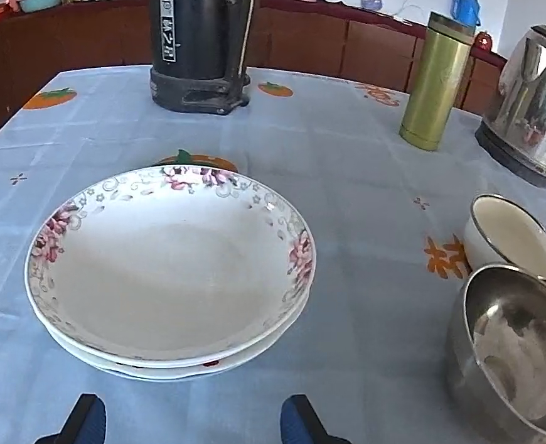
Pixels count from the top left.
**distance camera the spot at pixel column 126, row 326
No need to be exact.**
22 centimetres

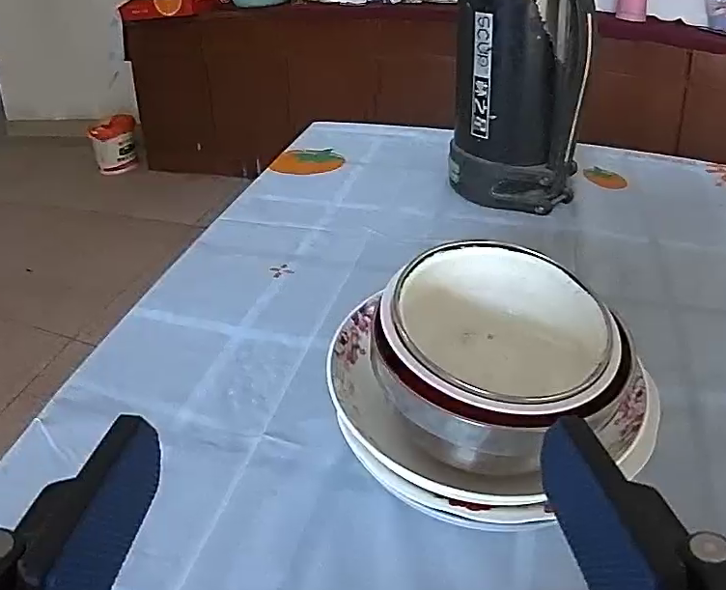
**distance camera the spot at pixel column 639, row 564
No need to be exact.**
8 centimetres

